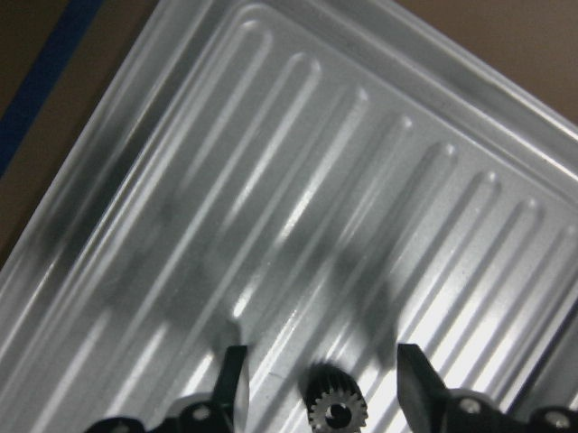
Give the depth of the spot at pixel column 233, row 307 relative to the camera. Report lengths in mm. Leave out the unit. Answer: 154
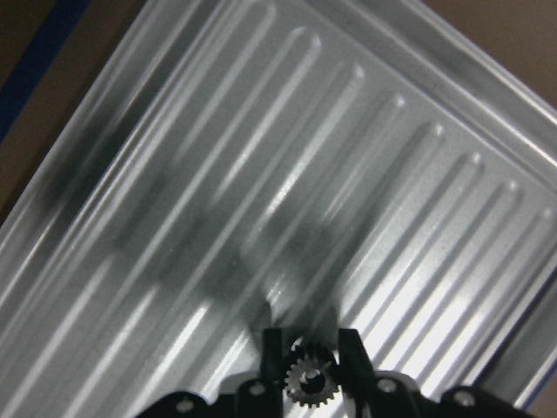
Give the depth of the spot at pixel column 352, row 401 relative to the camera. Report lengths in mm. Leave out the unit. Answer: 107
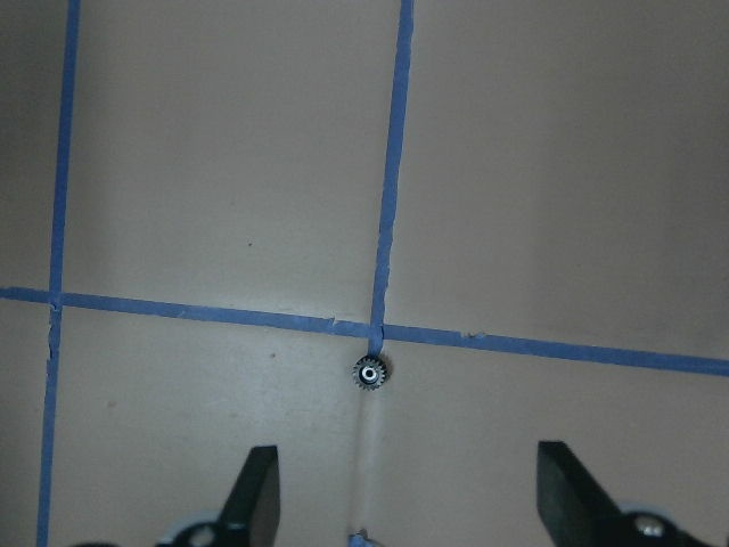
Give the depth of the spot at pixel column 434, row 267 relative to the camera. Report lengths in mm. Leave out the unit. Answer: 345
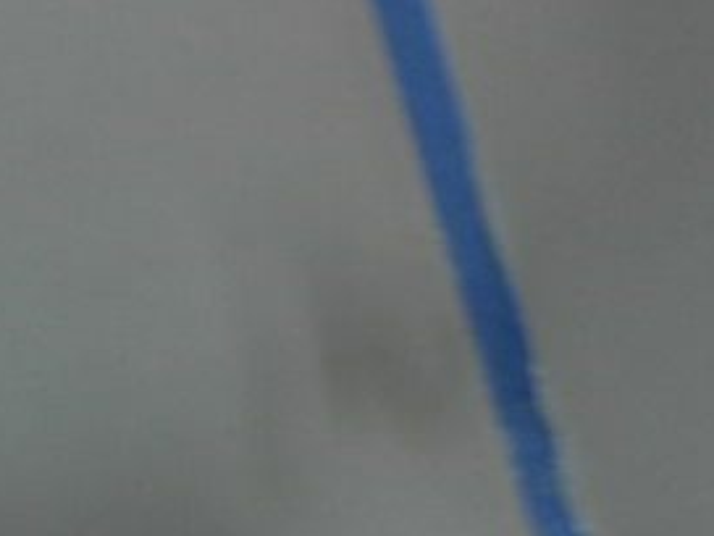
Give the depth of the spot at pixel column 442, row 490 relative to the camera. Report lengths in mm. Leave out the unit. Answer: 241
